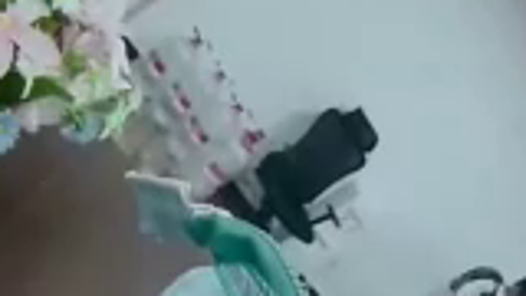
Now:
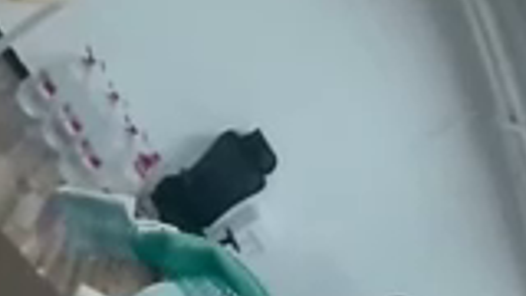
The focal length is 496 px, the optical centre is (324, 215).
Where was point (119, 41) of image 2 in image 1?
[226, 22]
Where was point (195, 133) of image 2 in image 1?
[299, 110]
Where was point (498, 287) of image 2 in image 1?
out of view
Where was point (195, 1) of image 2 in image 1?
out of view
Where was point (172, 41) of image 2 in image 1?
[276, 21]
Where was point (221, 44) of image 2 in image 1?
[324, 23]
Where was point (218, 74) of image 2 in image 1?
[321, 52]
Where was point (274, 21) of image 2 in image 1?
[376, 0]
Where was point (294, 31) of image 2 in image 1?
[395, 9]
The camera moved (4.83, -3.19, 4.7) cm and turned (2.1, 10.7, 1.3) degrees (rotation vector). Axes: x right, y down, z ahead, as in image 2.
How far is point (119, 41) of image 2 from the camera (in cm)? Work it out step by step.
In image 1: (226, 22)
Lens distortion: too large to triangulate
Depth ≈ 291.5 cm
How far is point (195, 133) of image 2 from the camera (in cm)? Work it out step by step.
In image 1: (299, 110)
Lens distortion: small
Corrected for the turn = (299, 110) rotated by (-2.1, -10.7, -1.3) degrees = (202, 128)
Parallax in x = 202 − 195 = 7 px, too small to triangulate
Depth ≈ 326.4 cm
